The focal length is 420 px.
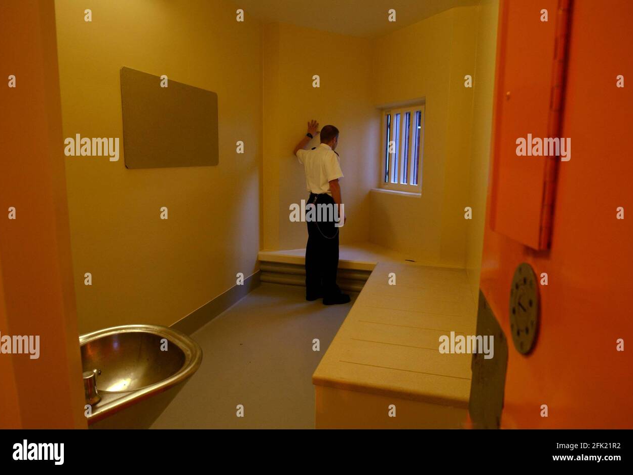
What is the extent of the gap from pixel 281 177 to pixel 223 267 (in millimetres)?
1156

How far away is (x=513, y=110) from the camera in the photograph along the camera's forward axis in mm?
730

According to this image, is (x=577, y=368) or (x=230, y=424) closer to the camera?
(x=577, y=368)

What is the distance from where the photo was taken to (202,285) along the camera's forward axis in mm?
3360

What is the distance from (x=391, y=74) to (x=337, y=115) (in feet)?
2.20

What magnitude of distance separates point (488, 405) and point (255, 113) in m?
3.67

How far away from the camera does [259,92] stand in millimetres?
4145

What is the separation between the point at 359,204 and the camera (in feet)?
15.5

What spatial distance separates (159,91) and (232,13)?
128cm

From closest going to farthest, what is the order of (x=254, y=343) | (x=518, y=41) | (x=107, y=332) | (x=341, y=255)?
(x=518, y=41)
(x=107, y=332)
(x=254, y=343)
(x=341, y=255)

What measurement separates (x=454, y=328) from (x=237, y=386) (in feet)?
4.29

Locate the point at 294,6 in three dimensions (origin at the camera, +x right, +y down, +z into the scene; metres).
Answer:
(-0.19, -1.97, 3.63)

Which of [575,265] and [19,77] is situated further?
[19,77]

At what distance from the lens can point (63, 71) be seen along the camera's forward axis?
6.54 ft

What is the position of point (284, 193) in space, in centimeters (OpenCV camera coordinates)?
(-33, -45, 432)

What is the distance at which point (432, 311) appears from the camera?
2.53 metres

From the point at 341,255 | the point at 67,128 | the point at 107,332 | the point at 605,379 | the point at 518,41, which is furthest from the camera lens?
the point at 341,255

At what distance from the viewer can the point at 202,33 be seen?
312 centimetres

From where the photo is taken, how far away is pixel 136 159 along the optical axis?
2.51 m

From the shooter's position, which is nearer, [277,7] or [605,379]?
[605,379]

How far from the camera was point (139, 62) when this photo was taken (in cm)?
251

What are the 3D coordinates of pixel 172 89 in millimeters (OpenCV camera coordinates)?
(-951, -977, 2801)
